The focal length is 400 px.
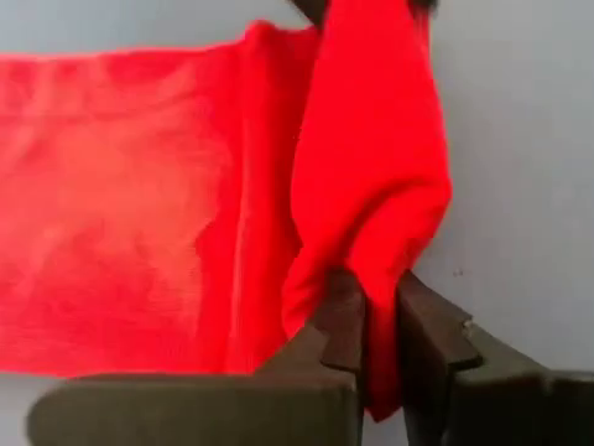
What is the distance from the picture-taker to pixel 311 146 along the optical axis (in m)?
0.102

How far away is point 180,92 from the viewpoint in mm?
132

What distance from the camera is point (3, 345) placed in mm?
121

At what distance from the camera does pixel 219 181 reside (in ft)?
0.397

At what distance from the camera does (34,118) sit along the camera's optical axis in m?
0.139

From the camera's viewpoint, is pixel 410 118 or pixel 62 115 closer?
pixel 410 118

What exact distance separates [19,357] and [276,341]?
74 mm

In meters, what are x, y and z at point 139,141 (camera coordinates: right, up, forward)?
(-0.049, 0.025, 0.131)

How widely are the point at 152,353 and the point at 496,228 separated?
100mm

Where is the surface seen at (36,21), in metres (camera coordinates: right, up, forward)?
(-0.101, 0.079, 0.168)

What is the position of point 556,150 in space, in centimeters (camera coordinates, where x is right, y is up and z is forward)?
(7.7, 2.2, 11.2)

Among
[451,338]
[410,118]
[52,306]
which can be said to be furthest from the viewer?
[52,306]

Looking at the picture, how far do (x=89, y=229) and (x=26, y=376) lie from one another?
0.044m

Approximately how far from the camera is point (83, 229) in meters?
0.125

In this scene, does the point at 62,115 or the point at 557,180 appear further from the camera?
the point at 62,115

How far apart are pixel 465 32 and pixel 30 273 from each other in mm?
158

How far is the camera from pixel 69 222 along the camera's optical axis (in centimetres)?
12.7

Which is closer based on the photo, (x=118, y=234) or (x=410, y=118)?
(x=410, y=118)

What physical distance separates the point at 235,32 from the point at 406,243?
0.108 metres

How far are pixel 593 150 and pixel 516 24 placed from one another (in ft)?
0.174

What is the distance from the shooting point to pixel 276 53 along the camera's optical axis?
12.8 centimetres

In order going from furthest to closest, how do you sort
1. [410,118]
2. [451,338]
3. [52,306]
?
[52,306]
[410,118]
[451,338]

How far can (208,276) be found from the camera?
114mm
